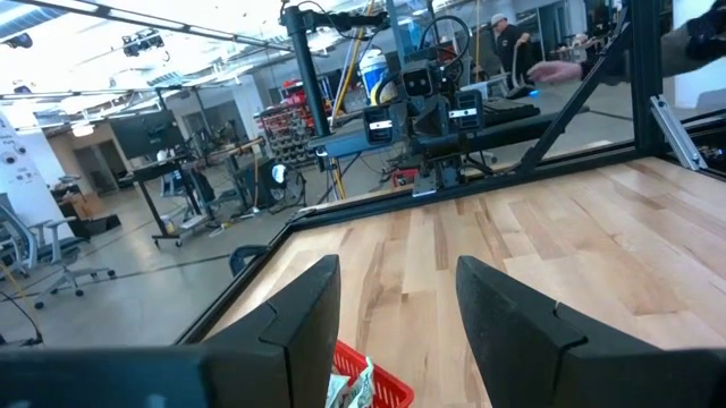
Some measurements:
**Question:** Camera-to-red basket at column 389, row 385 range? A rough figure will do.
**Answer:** Somewhere near 0.26 metres.

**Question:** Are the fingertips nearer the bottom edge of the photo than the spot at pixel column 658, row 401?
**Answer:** No.

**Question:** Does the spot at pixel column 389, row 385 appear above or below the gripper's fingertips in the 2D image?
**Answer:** In the 2D image, the spot at pixel column 389, row 385 is below the gripper's fingertips.

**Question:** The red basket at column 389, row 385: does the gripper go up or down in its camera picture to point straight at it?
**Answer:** Down, in the camera frame.

